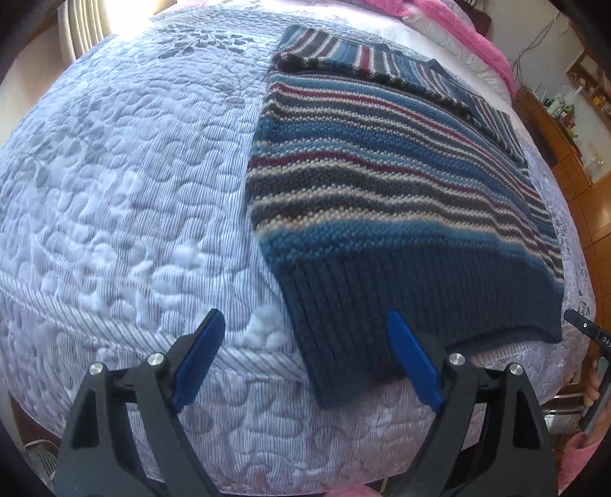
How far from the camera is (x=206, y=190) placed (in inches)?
6.06

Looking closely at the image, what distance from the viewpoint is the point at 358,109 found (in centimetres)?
20.8

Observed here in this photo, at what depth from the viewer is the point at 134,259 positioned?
0.389 feet

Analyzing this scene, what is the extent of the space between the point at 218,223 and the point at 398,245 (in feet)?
0.398

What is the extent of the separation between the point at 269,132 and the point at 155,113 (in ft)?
0.395

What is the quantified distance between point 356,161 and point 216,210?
0.365 ft

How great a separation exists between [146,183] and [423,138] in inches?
10.75

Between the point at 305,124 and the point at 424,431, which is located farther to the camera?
the point at 305,124

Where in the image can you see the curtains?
[86, 27]

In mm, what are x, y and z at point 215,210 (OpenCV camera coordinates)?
(-62, -28, 151)

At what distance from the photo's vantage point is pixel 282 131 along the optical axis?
0.173 m

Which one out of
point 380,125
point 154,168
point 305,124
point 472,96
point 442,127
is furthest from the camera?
point 472,96

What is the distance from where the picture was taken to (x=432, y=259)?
6.04 inches

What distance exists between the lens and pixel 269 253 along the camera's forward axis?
0.130 metres

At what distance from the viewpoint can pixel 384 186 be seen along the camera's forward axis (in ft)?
0.568

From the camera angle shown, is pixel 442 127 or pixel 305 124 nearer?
pixel 305 124

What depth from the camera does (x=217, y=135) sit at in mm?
173

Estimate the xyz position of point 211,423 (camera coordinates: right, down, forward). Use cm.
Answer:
(-5.5, 9.9, 10.0)
